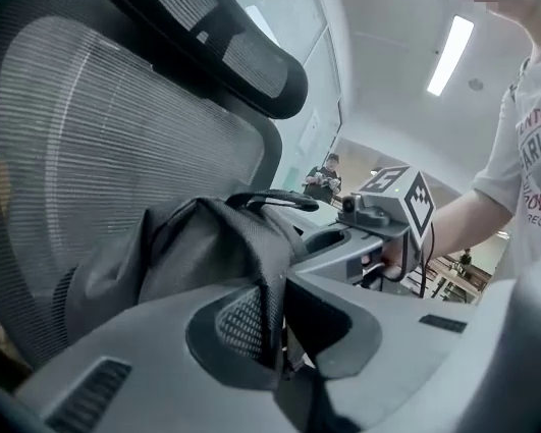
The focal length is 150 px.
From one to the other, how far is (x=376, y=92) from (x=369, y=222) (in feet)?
11.994

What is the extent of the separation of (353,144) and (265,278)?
3.361 meters

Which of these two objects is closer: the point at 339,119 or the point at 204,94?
the point at 204,94

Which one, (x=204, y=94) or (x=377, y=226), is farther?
(x=204, y=94)

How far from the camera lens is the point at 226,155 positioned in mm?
279

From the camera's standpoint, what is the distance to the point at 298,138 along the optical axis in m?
1.356

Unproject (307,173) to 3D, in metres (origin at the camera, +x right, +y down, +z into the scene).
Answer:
(0.526, -0.612, 2.102)

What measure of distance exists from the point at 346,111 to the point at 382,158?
3.898ft

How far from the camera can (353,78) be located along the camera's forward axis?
1.696m

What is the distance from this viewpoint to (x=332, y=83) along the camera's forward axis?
4.365 feet

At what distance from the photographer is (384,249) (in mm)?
141

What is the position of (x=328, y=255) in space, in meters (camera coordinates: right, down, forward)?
(0.051, 0.035, 0.131)

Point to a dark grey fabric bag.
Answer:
(198, 247)

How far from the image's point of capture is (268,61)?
0.191 metres

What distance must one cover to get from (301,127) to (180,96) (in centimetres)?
140.2

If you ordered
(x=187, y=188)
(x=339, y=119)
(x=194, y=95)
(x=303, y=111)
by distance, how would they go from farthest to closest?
(x=339, y=119) > (x=303, y=111) > (x=187, y=188) > (x=194, y=95)

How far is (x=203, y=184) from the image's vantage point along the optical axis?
26.5cm

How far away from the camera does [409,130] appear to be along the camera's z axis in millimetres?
2106
